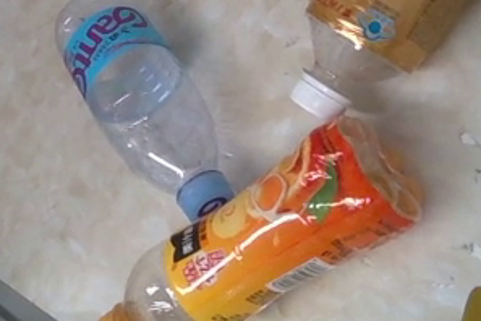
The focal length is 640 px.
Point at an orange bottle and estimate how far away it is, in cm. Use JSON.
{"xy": [339, 193], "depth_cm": 29.2}
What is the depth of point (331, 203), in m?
0.293
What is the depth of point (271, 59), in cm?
41.8
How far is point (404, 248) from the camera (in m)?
0.321
